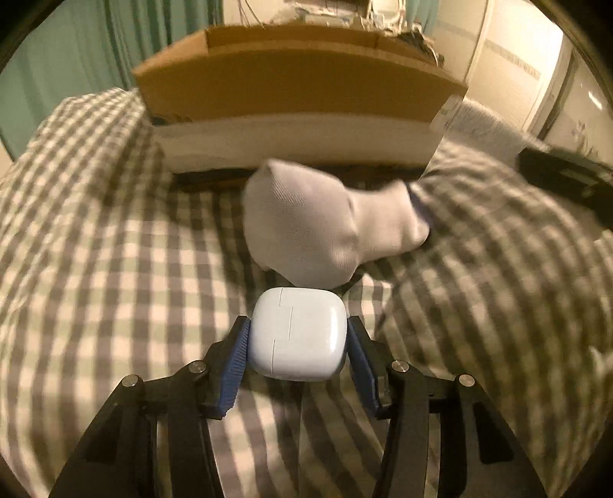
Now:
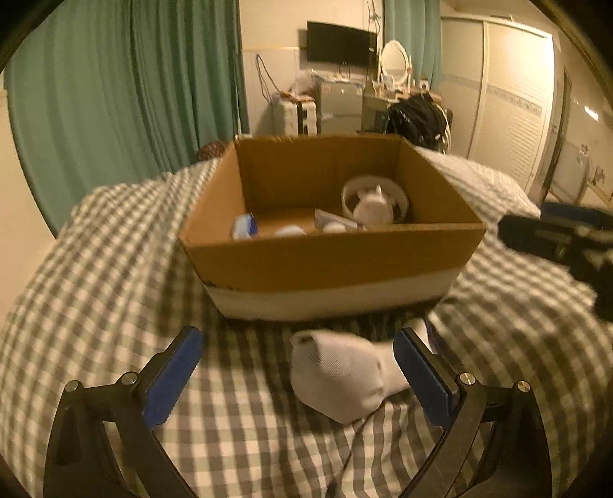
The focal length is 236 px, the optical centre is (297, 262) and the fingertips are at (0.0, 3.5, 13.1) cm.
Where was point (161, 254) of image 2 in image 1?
[119, 136]
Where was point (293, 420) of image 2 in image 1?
[248, 292]
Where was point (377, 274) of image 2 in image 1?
[342, 105]
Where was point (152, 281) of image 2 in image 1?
[107, 157]
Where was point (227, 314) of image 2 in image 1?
[177, 166]
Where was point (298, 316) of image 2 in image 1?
[257, 161]
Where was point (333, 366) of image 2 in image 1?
[290, 189]
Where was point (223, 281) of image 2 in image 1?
[173, 111]
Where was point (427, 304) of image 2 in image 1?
[409, 174]
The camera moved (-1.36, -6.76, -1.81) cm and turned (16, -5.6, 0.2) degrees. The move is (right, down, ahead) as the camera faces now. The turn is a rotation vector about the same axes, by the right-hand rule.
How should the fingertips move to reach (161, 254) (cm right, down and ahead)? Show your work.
Same point in image 1: (119, 136)
Lens distortion: too large to triangulate
Estimated depth ≈ 21.6 cm
Right of the camera ≈ -14.1 cm
Down from the camera ≈ -0.9 cm
Offset = (right, down, depth) - fingertips = (-14.1, -0.9, 21.6) - (0.0, 3.5, 13.1) = (-14.1, -4.4, 8.5) cm
Would closing now pinch that exact spot? no
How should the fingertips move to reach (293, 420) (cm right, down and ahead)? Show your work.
Same point in image 1: (248, 292)
Lens distortion: too large to triangulate
Estimated depth ≈ 15.6 cm
Right of the camera ≈ -0.3 cm
Down from the camera ≈ 12.5 cm
Offset = (right, down, depth) - fingertips = (-0.3, 12.5, 15.6) - (0.0, 3.5, 13.1) = (-0.3, 9.0, 2.5) cm
Would closing now pinch that exact spot? no
